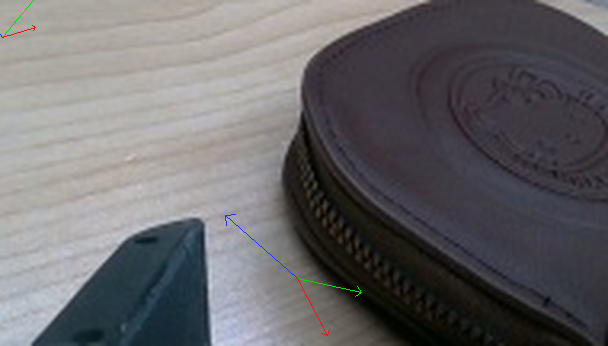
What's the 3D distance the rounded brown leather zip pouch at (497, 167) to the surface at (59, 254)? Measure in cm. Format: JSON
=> {"result_cm": 8.8}
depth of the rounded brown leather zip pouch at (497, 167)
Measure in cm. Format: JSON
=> {"result_cm": 13.7}
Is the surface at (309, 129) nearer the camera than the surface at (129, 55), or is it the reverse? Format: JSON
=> {"result": "surface at (309, 129)"}
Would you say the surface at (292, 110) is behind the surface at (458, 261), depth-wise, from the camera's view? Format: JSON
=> {"result": true}
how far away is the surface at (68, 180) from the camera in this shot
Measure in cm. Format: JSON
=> {"result_cm": 15.1}
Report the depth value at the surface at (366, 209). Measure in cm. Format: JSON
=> {"result_cm": 12.5}
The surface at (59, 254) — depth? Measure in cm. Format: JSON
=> {"result_cm": 13.8}
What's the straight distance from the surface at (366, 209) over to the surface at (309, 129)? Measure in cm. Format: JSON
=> {"result_cm": 2.4}
